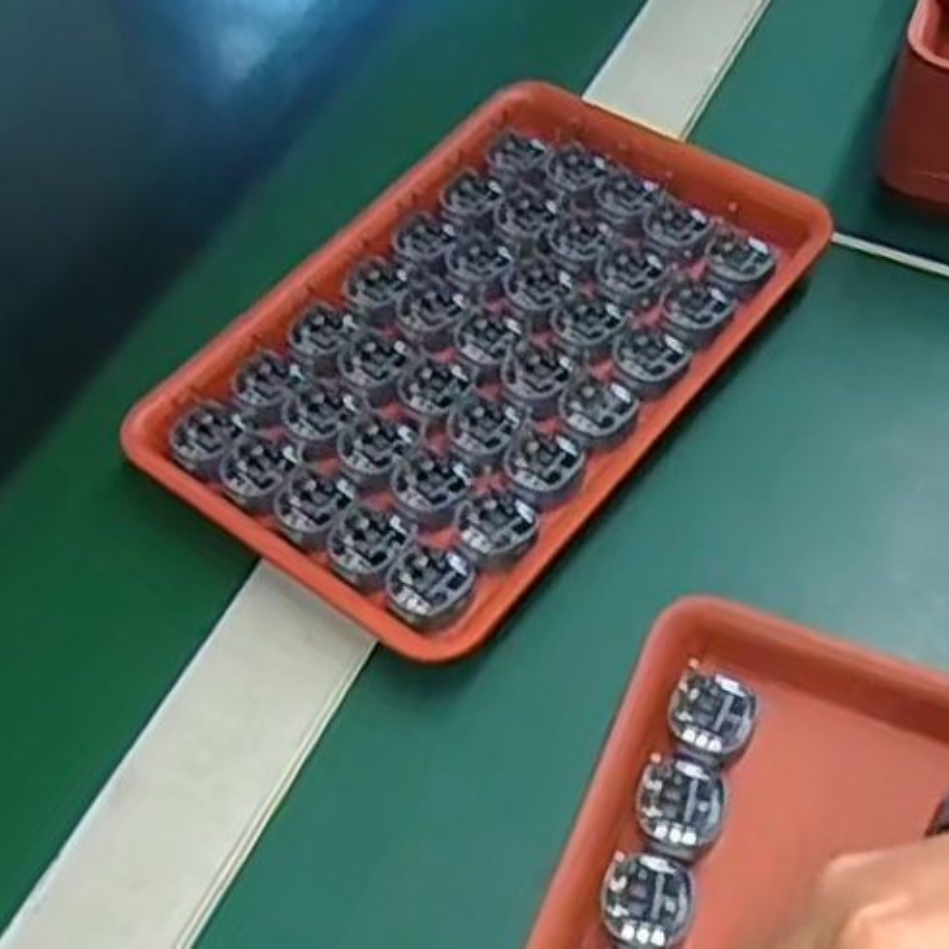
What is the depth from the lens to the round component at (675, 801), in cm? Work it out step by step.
Edges: (678, 757), (678, 858)
Physical size parallel to the image plane ≈ 2.9 cm
Apparent size = 858 - 757 = 101 px
Focal length ≈ 1250 px
Depth = focal length * physical size / apparent size = 1250 * 2.9 / 101 = 35.9 cm
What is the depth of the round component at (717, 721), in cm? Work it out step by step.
Edges: (671, 694), (752, 733)
Physical size parallel to the image plane ≈ 2.7 cm
Apparent size = sqrt((752 - 671)^2 + (733 - 694)^2) = 90 px
Depth = focal length * physical size / apparent size = 1250 * 2.7 / 90 = 37.5 cm
